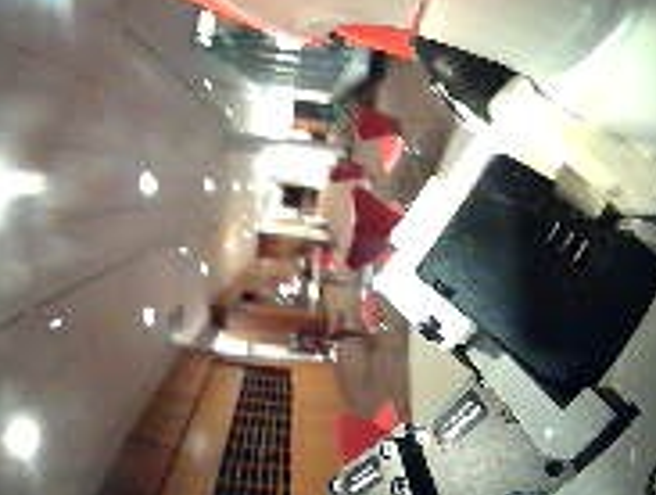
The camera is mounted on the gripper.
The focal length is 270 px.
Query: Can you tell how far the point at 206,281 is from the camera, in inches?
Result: 199.0 in
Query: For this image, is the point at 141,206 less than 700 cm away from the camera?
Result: yep
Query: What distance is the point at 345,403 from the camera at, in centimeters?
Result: 392.1 cm
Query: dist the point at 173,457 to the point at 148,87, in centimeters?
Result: 445.2 cm
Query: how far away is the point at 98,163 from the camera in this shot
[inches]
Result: 80.7 in
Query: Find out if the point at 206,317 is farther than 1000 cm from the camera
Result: nope
